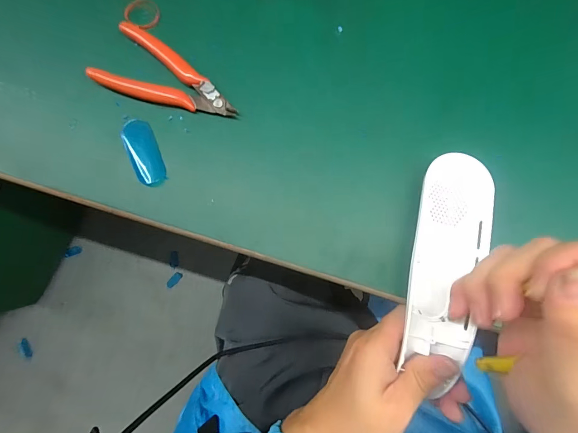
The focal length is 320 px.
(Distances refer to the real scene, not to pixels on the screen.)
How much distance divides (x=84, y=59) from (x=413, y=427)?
61.1 cm

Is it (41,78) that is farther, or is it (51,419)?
(51,419)

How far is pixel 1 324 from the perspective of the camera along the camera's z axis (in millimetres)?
978

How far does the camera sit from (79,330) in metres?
1.03

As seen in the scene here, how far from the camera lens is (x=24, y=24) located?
38.8 centimetres

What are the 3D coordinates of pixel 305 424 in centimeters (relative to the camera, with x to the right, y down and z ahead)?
(1.3, 15.7, 24.7)

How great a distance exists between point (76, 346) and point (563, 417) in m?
1.23

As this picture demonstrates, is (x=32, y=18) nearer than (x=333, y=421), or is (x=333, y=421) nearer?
(x=333, y=421)

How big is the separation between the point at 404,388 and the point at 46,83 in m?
0.52

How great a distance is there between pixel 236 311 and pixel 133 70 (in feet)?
1.28

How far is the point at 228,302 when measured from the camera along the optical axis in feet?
1.49

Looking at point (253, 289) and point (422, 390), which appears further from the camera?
point (253, 289)

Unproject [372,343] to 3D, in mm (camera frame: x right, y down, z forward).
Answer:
(60, 91, 234)

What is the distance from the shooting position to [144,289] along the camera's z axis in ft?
3.46

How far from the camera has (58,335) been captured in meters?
1.02

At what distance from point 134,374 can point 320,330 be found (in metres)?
0.88

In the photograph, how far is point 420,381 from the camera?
0.23 m

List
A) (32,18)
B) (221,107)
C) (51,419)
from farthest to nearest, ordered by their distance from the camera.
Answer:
(51,419) → (32,18) → (221,107)

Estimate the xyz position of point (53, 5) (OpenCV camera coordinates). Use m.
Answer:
(-0.305, -0.274, 0.408)

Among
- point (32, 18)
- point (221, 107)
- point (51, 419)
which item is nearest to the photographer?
point (221, 107)

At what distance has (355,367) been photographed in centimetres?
23.5

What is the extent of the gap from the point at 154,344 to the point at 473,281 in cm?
106.3

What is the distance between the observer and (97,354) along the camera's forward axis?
1032 mm
